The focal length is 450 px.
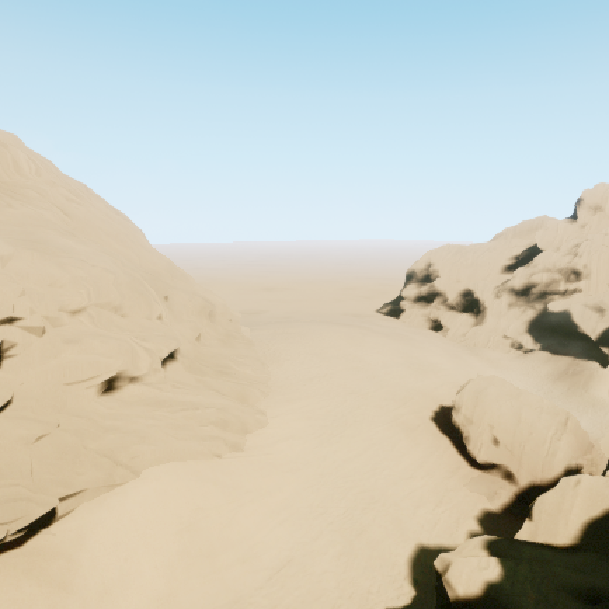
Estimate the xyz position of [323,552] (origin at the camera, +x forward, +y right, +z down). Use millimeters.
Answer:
(23513, 1107, 11899)

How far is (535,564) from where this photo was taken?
29.1 feet

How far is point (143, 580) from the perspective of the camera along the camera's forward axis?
20.2 m

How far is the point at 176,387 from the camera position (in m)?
28.2

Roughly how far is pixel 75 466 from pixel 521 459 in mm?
25170

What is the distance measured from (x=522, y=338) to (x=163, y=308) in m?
52.2

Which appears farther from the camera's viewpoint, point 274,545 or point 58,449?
point 274,545

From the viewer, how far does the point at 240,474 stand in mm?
26133

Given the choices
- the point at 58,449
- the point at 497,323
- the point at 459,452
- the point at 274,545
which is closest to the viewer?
the point at 58,449

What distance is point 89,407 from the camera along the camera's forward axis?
75.2ft

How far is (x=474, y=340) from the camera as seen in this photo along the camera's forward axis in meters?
66.8

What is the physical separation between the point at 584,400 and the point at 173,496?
1569 inches

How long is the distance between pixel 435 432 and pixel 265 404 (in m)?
12.9

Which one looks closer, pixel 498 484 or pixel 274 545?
pixel 274 545

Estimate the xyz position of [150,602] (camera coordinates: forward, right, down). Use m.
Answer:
(19.77, -5.77, 11.41)

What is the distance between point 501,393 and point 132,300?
26.0m

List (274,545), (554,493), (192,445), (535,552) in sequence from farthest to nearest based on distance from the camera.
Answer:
(192,445)
(274,545)
(554,493)
(535,552)

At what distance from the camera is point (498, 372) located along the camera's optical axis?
5348cm

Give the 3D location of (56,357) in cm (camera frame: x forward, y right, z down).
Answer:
(2204, -1097, 220)

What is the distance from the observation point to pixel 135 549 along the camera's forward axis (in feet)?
67.8

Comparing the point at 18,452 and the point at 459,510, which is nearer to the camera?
the point at 18,452

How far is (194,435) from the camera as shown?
85.0ft

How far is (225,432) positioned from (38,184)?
19274mm
